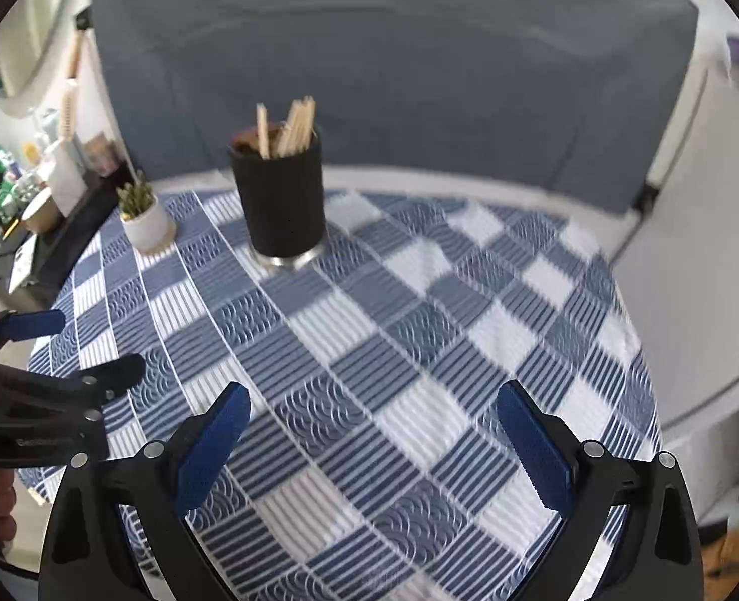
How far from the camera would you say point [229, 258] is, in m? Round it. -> Roughly 0.40 m.
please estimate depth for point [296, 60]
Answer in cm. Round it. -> Roughly 37 cm.
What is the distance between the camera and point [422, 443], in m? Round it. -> Roughly 0.27 m.
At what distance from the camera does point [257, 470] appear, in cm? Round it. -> Roughly 25 cm.
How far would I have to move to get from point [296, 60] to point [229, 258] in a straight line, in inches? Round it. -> Roughly 13 in.
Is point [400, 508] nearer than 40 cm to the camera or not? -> Yes.
